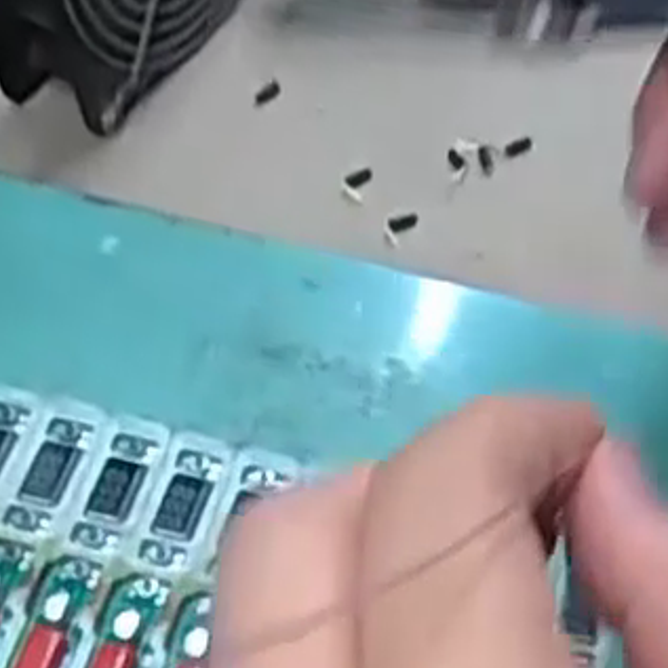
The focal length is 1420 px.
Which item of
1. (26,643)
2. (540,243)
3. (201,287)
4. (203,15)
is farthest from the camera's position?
(203,15)

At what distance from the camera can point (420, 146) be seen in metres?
0.465

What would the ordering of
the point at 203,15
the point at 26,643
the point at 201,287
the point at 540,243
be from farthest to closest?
the point at 203,15
the point at 540,243
the point at 201,287
the point at 26,643

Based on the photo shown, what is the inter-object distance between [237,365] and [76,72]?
0.482ft

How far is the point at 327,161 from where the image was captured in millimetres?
475

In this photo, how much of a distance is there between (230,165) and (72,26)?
7.0cm

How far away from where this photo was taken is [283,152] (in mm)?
489

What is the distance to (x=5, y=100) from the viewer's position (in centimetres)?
50.4

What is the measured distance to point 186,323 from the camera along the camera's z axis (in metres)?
0.383

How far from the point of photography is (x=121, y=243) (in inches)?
15.75

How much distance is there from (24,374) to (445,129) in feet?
0.534

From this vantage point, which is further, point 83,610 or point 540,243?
point 540,243

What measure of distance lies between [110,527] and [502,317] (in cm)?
11.5

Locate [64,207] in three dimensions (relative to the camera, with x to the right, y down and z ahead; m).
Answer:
(-0.073, -0.035, 0.406)

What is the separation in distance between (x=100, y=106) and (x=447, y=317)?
0.539 feet

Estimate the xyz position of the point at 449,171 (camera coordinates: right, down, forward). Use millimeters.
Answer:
(38, -53, 463)

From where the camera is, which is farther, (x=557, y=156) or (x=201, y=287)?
(x=557, y=156)

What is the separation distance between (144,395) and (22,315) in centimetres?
4.1

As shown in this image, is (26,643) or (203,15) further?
(203,15)

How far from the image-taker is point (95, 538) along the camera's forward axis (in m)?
0.349

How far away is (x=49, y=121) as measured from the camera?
1.652ft

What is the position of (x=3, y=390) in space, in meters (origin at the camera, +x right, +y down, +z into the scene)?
(-0.082, 0.014, 0.373)

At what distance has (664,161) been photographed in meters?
0.306
